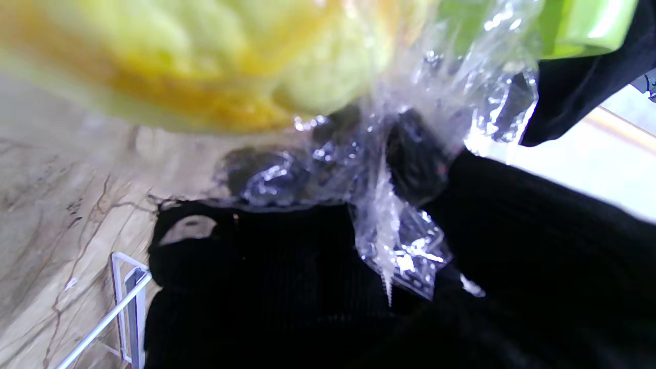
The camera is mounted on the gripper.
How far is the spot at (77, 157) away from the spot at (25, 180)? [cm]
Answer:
Approximately 1.9 cm.
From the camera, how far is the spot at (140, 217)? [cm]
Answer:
About 18.7 cm from the camera.
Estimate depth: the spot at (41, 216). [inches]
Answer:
Roughly 4.6 in.
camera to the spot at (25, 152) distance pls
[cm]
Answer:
Looks like 9.6 cm.
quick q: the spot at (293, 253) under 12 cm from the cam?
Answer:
Yes.
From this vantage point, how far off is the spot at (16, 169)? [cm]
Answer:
It's roughly 9.6 cm from the lens.
